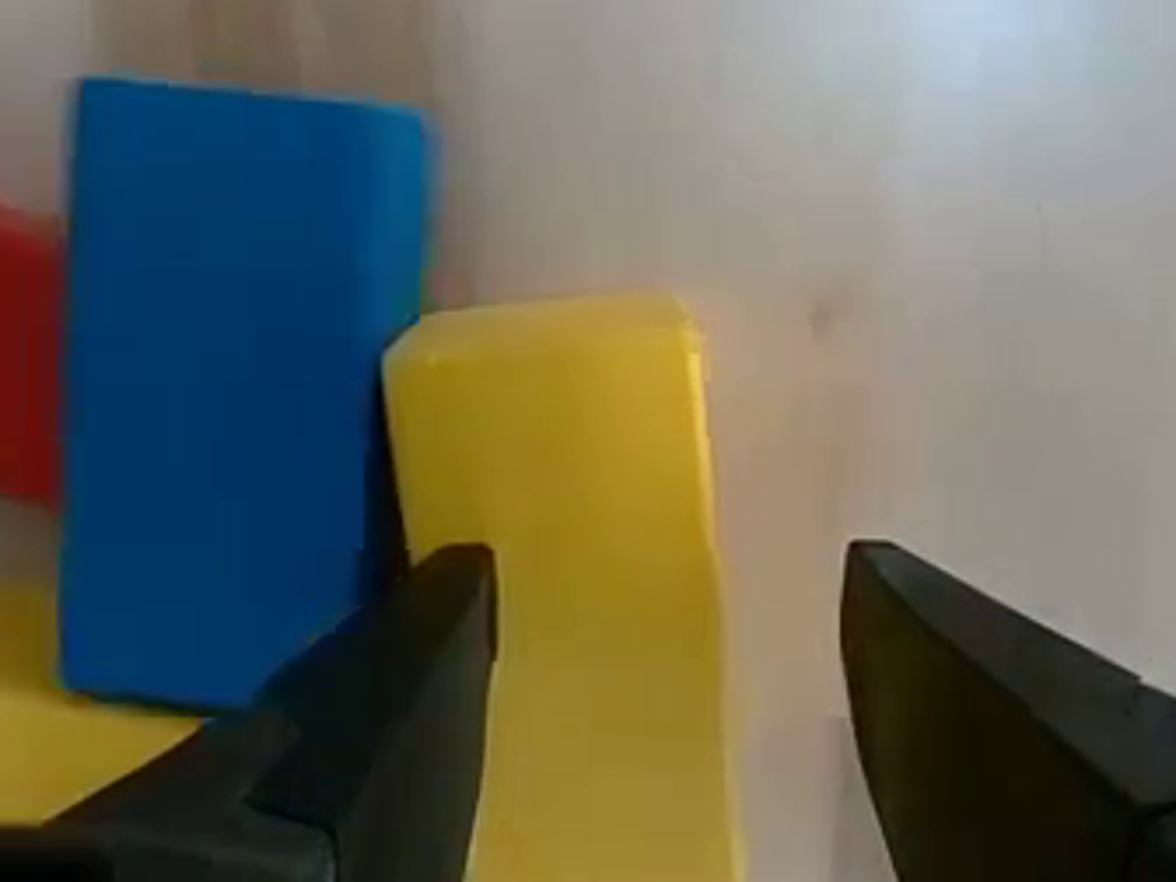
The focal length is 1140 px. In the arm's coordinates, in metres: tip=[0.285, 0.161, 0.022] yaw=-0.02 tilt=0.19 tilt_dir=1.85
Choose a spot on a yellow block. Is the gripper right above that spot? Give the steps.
Yellow block: pixel (565, 596)
Where the gripper would land: (664, 595)
Error right in the image ≈ -0.010 m
Error up in the image ≈ 0.001 m
Image right, in the arm's axes = (cos(yaw), sin(yaw)) = (cos(-0.02), sin(-0.02)) = (1.000, -0.020)
Image up, in the arm's axes = (-sin(yaw), cos(yaw)) = (0.020, 1.000)
Move = error right × image right + error up × image up = -0.010 × (1.000, -0.020) + 0.001 × (0.020, 1.000) = (-0.010, 0.001) m
Goal = tip + move = (0.285, 0.161) + (-0.010, 0.001) = (0.275, 0.162) m
Distance to move = √((-0.010)² + 0.001²) = 0.010 m
Lined up (within 0.02 m)? 0.010 < 0.02, so yes
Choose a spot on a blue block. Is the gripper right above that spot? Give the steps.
Blue block: pixel (236, 386)
Where the gripper would land: (664, 595)
Error right in the image ≈ -0.039 m
Error up in the image ≈ 0.020 m
Image right, in the arm's axes = (cos(yaw), sin(yaw)) = (cos(-0.02), sin(-0.02)) = (1.000, -0.020)
Image up, in the arm's axes = (-sin(yaw), cos(yaw)) = (0.020, 1.000)
Move = error right × image right + error up × image up = -0.039 × (1.000, -0.020) + 0.020 × (0.020, 1.000) = (-0.039, 0.021) m
Goal = tip + move = (0.285, 0.161) + (-0.039, 0.021) = (0.246, 0.182) m
Distance to move = √((-0.039)² + 0.021²) = 0.044 m
Lined up (within 0.02 m)? 0.044 ≥ 0.02, so no
